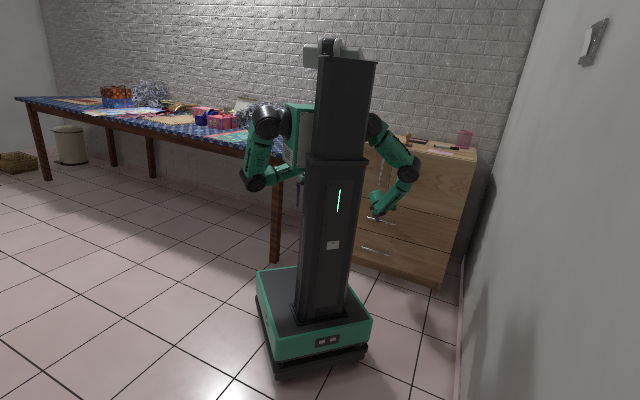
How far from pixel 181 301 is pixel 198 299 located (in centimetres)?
8.0

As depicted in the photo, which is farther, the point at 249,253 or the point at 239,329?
the point at 249,253

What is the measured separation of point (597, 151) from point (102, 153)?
13.595 feet

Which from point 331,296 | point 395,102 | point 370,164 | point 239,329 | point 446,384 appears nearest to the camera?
point 331,296

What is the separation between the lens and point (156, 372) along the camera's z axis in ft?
3.94

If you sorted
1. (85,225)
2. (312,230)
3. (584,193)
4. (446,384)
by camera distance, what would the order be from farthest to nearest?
1. (85,225)
2. (446,384)
3. (312,230)
4. (584,193)

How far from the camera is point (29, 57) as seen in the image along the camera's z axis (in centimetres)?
319.9

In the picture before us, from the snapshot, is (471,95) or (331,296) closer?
(331,296)

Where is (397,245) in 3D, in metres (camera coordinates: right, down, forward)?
(0.454, 0.266, 1.830)

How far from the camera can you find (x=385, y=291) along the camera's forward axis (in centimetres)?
180.1

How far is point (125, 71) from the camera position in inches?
116.03

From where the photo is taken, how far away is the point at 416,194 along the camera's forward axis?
5.554ft

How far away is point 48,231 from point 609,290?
8.890 ft

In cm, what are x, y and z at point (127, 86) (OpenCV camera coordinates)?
(-184.6, -108.8, 299.6)

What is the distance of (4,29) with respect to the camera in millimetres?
2985

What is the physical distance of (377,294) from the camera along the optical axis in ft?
5.80

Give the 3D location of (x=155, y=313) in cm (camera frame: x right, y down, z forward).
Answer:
(-77.8, 53.7, 147.8)

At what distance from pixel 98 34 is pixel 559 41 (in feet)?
11.85

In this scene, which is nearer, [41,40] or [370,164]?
[370,164]

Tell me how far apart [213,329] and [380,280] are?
980 millimetres

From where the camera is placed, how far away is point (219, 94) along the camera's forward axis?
8.458 ft

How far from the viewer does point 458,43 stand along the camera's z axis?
1783mm

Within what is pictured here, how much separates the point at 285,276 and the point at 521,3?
6.009ft
